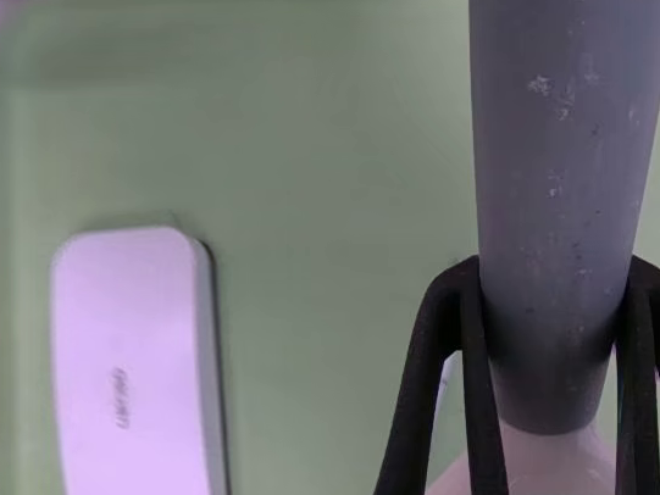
* **the surface at (239, 307) depth (from camera) (m):** 0.343
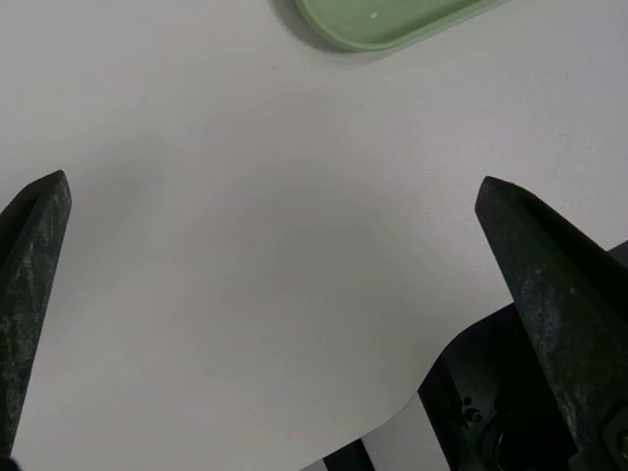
* **the surface at (356, 29) depth (from camera) (m):** 0.249
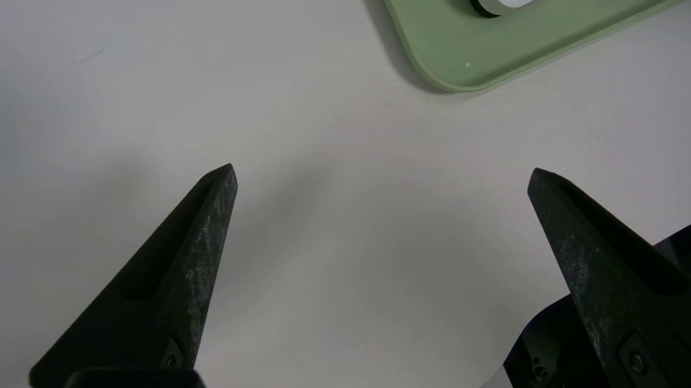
* **the surface at (624, 127) depth (from camera) (m):** 0.249
